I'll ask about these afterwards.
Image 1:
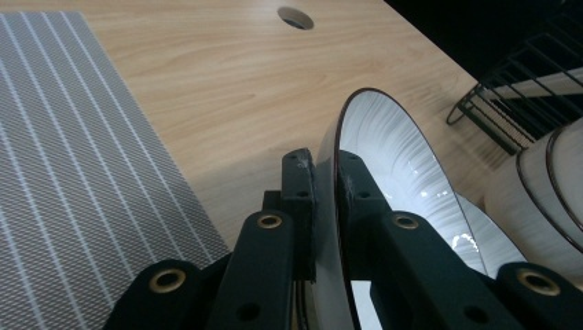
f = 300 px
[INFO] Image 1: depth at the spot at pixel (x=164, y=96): 23.0 cm.
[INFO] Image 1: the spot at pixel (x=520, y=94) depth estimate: 32.7 cm.
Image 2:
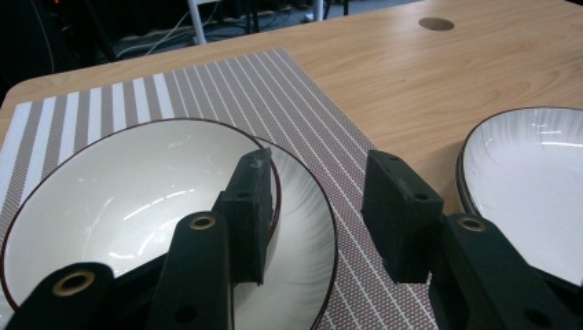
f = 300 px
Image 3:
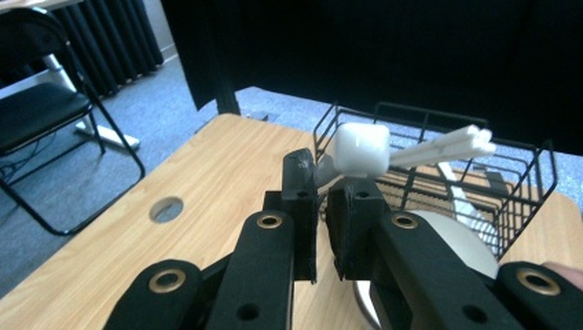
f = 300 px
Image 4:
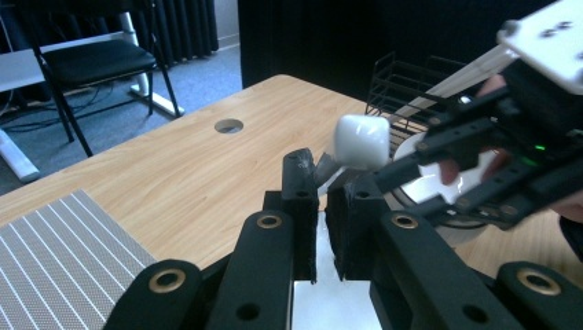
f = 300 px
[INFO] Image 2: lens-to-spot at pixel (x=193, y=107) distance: 30.3 cm.
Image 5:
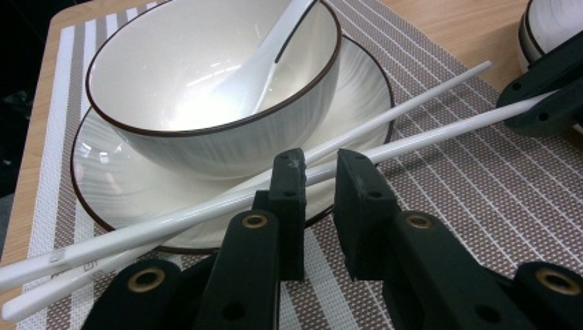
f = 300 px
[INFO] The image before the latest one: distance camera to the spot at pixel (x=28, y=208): 35.4 cm.
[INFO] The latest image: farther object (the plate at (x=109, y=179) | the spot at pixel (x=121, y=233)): The plate at (x=109, y=179).
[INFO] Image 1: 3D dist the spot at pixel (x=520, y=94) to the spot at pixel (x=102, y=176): 40.4 cm.
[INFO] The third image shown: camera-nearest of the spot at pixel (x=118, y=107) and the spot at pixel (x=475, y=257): The spot at pixel (x=475, y=257).
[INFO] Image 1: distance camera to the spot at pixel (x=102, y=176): 17.7 cm.
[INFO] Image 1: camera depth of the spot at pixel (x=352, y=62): 36.5 cm.
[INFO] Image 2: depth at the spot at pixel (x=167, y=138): 17.1 cm.
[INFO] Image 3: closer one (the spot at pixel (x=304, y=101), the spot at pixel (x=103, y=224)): The spot at pixel (x=103, y=224).
